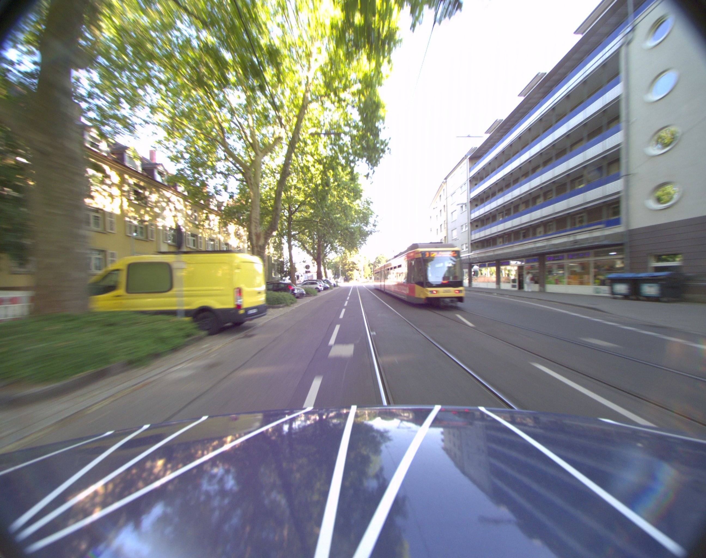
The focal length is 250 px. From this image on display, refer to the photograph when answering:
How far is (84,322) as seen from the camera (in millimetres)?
5180

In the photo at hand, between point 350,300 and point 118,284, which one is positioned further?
point 350,300

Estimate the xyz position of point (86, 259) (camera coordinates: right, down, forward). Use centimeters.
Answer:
(-572, -48, 529)

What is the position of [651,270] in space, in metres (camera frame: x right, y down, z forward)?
(15.56, -0.58, 12.97)

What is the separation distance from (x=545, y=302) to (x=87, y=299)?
781 inches

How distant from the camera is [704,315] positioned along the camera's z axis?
29.1ft

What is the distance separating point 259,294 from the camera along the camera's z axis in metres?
8.52

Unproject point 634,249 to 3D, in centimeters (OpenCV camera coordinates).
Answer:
(1538, -177, 1364)

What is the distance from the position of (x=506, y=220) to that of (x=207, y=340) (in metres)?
28.0

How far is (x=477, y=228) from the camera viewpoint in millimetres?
32934

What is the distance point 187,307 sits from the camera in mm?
7211

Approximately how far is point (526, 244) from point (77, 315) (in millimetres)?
27530

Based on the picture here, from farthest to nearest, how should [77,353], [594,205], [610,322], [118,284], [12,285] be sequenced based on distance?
[594,205] > [12,285] > [610,322] > [118,284] > [77,353]

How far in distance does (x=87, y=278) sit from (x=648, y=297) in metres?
21.3

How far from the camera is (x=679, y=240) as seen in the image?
11720 mm

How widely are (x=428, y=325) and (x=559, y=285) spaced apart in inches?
663

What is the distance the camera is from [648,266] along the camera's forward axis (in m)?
13.1

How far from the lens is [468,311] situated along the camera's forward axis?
11.4 m

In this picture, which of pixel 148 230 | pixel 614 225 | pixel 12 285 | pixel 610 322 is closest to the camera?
pixel 610 322

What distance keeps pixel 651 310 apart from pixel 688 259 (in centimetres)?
395

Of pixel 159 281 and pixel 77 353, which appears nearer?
pixel 77 353

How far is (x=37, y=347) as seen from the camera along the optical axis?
3891mm

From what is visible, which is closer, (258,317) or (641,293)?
(258,317)
